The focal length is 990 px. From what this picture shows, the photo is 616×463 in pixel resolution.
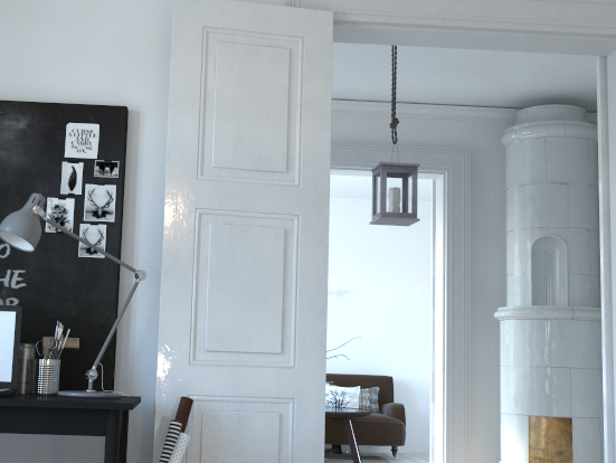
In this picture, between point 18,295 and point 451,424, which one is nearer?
point 18,295

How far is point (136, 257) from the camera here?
3.94m

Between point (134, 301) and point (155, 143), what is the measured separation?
2.12 ft

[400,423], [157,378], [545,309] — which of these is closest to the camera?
[157,378]

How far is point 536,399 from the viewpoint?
21.7 feet

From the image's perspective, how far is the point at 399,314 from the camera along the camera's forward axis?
1118cm

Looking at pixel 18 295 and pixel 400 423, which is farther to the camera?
pixel 400 423

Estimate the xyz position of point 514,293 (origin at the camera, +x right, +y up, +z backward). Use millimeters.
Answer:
(1405, -422, -6893)

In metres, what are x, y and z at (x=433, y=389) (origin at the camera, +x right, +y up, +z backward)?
(0.91, -1.16, -7.35)

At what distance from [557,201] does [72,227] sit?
12.9 feet

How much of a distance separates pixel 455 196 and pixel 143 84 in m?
3.67

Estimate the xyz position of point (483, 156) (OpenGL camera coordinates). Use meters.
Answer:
(1.28, 0.55, -7.37)

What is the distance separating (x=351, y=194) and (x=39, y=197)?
25.4 ft

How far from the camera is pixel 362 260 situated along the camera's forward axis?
36.8 feet

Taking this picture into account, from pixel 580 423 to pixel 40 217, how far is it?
14.0 ft

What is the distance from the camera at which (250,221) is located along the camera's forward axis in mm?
3901

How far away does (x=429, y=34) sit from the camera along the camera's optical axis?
4.27 metres

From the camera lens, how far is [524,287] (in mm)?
6816

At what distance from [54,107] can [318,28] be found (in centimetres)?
112

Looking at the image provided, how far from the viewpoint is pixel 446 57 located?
20.3 feet

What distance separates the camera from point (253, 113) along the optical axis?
13.0 ft

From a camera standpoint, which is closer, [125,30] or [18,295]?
[18,295]

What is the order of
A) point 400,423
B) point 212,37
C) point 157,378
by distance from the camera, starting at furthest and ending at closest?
point 400,423, point 212,37, point 157,378
